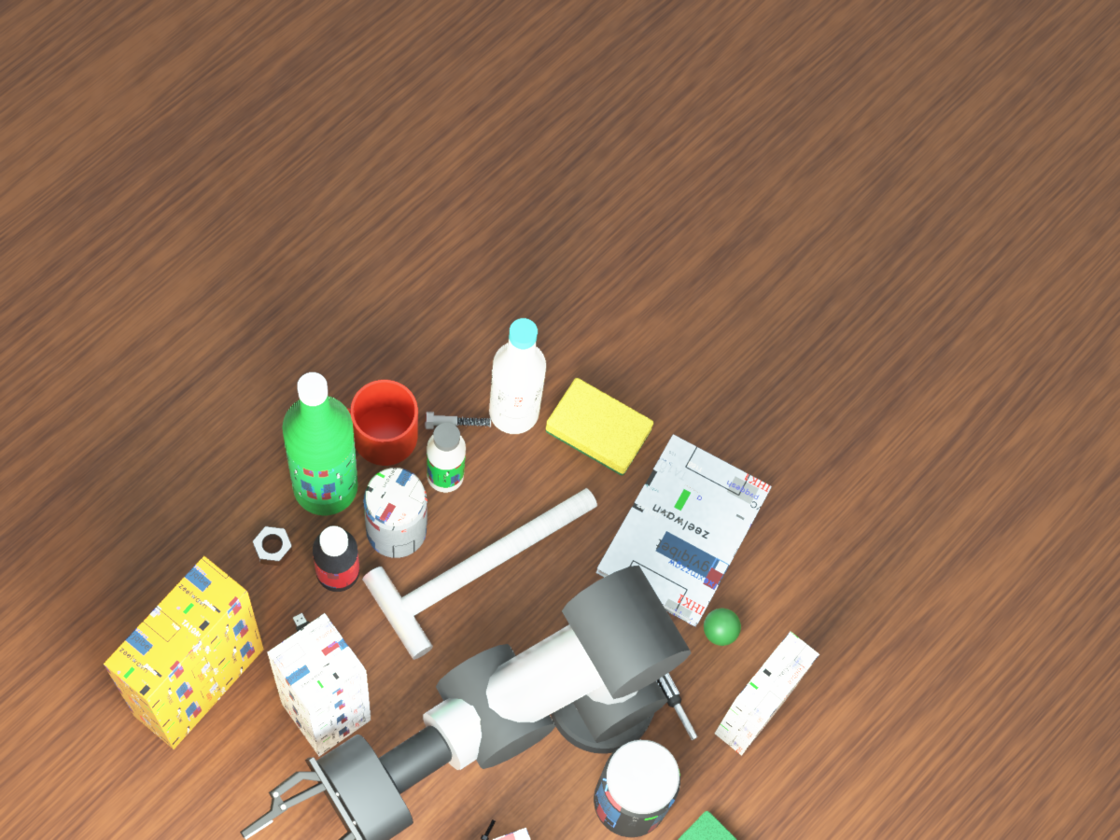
lens-to-bottle seen at (x=336, y=559) distance - 2.2 m
camera depth of the sponge seen at (x=599, y=427) - 2.3 m
the surface at (x=701, y=455) distance from viewpoint - 2.3 m
spatial distance the surface at (x=379, y=585) to the box seen at (x=766, y=693) - 0.5 m
